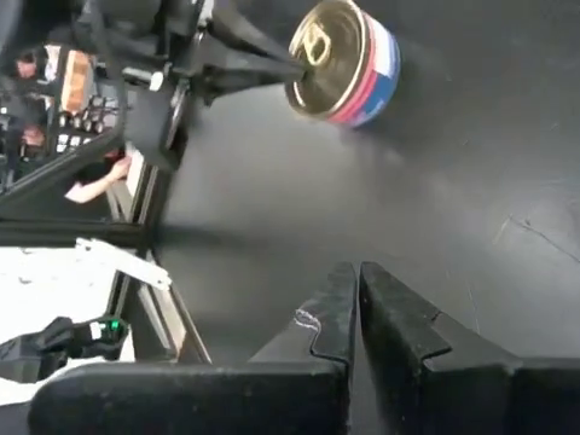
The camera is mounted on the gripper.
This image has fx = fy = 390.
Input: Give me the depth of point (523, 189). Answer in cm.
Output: 20.6 cm
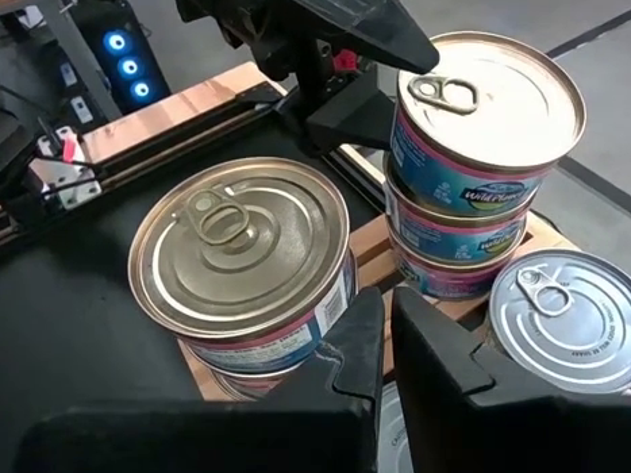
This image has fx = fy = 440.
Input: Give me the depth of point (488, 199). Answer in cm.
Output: 19.1 cm
